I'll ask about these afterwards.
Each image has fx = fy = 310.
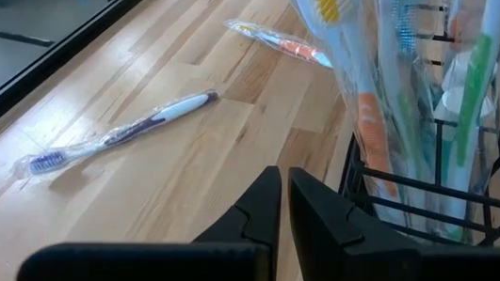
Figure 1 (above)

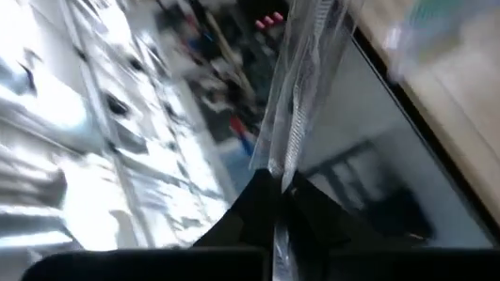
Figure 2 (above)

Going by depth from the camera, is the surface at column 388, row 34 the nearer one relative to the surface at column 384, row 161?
yes
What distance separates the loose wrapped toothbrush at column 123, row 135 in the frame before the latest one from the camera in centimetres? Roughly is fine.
roughly 30cm
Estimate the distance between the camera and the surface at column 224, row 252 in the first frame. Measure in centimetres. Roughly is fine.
roughly 4cm
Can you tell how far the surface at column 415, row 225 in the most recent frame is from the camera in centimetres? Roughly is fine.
roughly 277cm
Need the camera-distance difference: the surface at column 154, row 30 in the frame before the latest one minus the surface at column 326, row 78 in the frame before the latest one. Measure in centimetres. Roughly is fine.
roughly 11cm
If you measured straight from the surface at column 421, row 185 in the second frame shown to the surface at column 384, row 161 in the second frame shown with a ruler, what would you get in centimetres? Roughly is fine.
roughly 43cm
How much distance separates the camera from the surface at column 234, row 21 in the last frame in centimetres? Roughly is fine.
roughly 370cm
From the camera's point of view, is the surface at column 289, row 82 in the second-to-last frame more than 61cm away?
no
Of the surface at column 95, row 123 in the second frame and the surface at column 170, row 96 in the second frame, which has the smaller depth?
the surface at column 95, row 123 in the second frame
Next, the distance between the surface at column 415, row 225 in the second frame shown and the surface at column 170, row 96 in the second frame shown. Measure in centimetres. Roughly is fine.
roughly 308cm
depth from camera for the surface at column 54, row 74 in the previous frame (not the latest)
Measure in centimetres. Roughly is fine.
roughly 39cm
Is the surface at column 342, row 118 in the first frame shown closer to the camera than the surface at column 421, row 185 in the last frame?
yes
